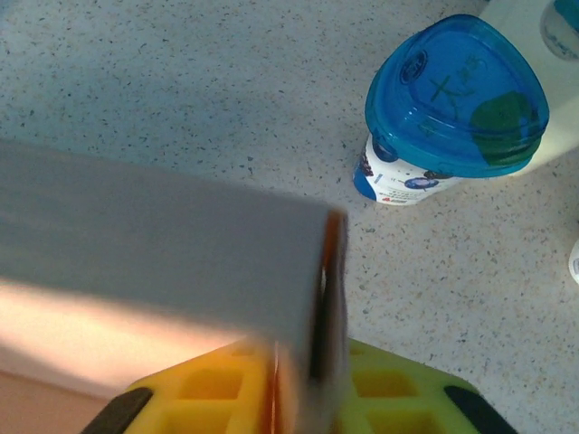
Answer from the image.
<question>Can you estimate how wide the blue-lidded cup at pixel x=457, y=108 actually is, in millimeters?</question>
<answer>roughly 92 mm</answer>
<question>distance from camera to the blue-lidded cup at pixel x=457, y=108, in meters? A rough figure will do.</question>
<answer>That's 0.19 m.</answer>
